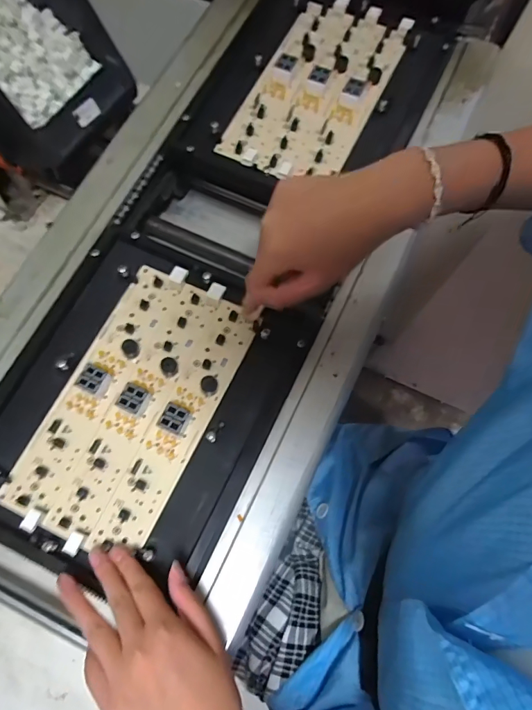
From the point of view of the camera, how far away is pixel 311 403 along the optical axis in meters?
0.374

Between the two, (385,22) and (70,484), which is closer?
(70,484)

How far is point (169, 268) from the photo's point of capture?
0.436 m

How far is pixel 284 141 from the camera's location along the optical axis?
1.684 feet

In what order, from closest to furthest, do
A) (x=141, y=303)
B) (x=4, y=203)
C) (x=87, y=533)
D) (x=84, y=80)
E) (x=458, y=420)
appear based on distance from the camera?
(x=87, y=533) → (x=141, y=303) → (x=84, y=80) → (x=4, y=203) → (x=458, y=420)

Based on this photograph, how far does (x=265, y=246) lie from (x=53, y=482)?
0.848 feet

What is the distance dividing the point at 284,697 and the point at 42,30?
80.0 cm

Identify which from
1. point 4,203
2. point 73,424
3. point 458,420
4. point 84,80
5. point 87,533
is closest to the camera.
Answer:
point 87,533

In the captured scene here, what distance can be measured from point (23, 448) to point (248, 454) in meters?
0.201

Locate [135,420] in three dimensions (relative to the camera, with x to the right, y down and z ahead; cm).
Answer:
(-11.8, 6.1, 36.3)

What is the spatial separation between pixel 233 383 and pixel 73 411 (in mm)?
146

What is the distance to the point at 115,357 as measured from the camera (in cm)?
38.7

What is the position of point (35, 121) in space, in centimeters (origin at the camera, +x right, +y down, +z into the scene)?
(-24.7, -23.9, 47.0)

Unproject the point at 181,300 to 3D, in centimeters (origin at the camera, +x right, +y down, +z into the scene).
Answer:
(-8.5, -4.8, 42.1)

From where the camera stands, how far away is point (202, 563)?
0.311 meters

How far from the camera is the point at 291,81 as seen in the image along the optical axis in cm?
56.2

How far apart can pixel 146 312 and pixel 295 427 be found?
18.1 centimetres

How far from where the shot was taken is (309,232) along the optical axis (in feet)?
1.077

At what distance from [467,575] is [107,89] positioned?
60.1 centimetres

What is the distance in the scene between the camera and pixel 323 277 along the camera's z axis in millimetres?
338

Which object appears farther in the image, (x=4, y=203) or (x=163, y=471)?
(x=4, y=203)

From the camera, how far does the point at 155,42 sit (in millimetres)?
783

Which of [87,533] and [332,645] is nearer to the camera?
[87,533]
